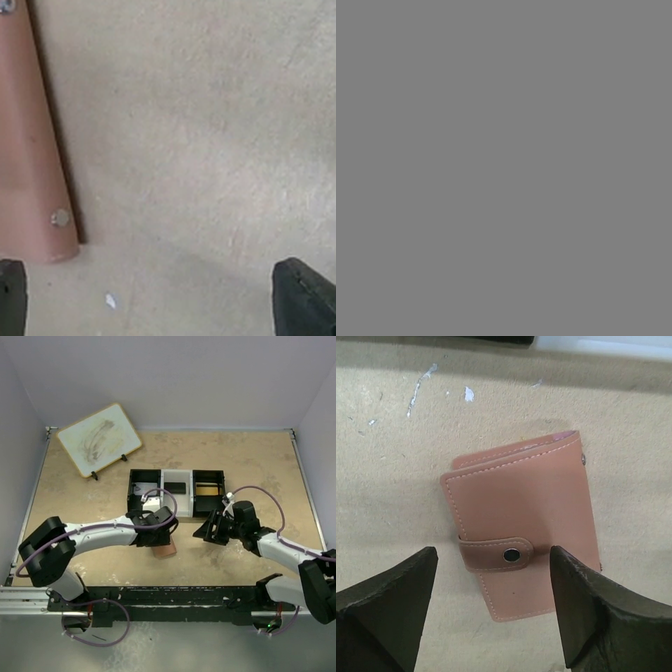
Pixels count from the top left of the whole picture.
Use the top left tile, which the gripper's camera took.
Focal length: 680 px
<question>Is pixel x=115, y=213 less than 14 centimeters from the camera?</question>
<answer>no</answer>
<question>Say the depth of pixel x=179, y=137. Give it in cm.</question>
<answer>Roughly 19.3 centimeters from the viewpoint.</answer>
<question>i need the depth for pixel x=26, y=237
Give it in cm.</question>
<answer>24.1 centimeters.</answer>
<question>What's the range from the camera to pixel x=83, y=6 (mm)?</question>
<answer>208 millimeters, roughly.</answer>
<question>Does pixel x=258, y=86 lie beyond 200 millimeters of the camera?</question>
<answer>no</answer>
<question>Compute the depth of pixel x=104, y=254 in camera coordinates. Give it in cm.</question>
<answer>Its depth is about 23.9 centimeters.</answer>
